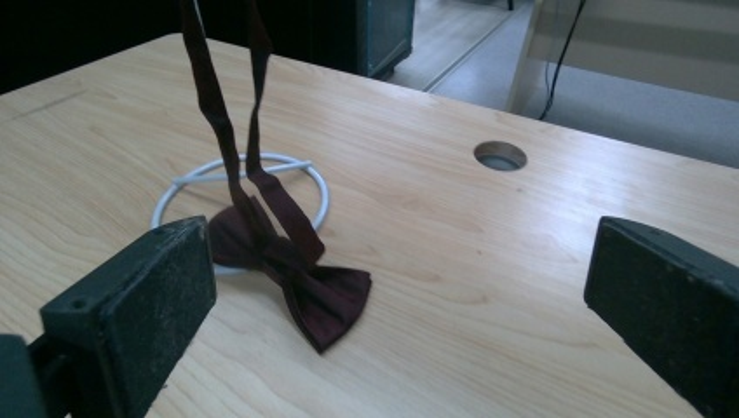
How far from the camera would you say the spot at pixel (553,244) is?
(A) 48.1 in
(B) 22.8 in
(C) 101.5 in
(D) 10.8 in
D

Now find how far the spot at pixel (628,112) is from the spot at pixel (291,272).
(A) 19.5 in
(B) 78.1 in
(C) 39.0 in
B

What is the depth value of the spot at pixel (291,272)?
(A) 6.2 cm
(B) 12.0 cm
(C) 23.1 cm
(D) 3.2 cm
C

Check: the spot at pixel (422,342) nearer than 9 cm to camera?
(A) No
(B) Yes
A

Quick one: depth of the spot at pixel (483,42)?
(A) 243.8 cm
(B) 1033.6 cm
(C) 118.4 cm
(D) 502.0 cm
A

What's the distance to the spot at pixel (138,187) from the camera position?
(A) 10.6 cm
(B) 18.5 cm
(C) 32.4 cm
C

